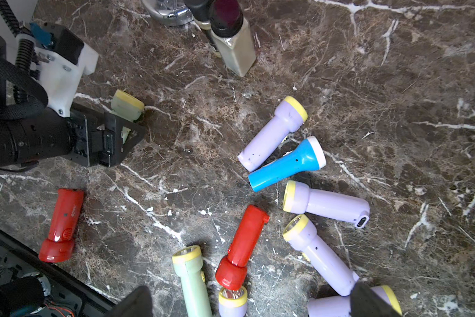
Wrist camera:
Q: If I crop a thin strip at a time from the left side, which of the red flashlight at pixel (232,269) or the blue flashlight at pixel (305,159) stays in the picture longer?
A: The blue flashlight.
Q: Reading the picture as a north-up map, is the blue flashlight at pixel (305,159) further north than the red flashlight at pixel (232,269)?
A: Yes.
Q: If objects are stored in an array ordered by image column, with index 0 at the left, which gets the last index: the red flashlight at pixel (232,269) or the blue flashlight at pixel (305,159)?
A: The blue flashlight.
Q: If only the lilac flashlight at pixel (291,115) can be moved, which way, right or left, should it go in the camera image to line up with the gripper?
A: Left.
